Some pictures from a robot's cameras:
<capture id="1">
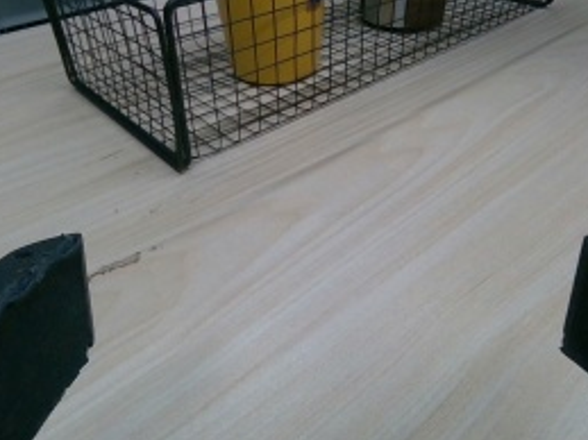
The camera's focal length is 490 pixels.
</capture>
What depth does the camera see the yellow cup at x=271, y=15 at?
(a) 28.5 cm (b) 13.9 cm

(a)

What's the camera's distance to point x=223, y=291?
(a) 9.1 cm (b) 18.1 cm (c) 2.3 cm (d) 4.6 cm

(b)

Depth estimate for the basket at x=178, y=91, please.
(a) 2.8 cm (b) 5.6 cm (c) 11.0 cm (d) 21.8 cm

(d)

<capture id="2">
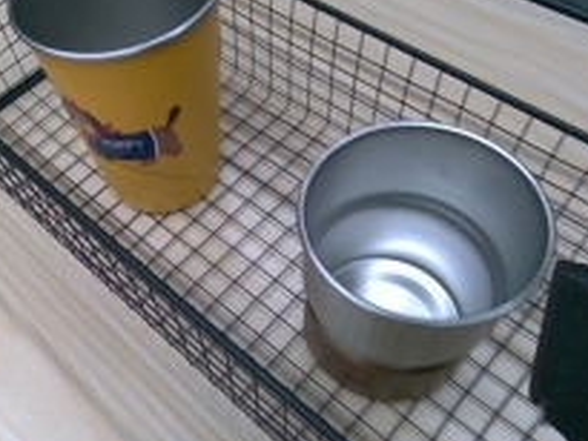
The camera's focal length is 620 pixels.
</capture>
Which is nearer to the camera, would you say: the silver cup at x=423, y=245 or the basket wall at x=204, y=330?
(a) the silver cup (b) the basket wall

(b)

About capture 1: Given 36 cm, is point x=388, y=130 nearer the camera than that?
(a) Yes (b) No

(a)

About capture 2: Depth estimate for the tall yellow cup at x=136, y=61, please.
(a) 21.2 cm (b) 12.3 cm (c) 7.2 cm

(a)

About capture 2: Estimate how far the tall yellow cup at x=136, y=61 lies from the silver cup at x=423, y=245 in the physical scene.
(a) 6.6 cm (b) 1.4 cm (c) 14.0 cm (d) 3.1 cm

(c)

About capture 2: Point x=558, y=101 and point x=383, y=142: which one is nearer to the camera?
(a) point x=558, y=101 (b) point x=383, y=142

(b)

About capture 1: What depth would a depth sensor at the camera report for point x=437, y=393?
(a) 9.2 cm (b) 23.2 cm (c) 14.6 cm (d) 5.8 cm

(c)

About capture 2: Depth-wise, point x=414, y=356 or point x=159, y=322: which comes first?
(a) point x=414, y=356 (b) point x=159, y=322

(a)

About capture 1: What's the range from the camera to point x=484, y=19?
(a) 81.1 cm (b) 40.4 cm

(b)

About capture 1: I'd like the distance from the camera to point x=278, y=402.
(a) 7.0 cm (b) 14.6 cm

(b)

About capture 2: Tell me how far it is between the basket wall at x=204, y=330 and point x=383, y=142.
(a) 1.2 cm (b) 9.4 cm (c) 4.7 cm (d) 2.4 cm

(b)

